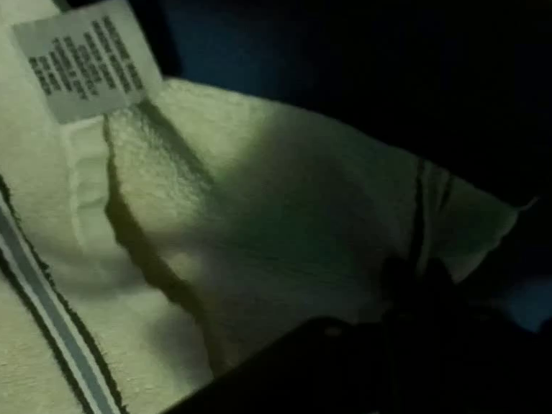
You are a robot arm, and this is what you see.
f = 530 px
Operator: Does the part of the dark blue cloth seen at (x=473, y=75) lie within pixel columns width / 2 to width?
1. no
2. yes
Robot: 2
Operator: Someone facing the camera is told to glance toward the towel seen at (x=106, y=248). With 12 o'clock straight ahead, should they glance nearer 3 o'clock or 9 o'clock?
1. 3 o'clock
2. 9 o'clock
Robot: 1
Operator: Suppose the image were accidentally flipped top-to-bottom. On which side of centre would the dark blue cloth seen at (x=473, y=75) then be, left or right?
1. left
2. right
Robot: 2
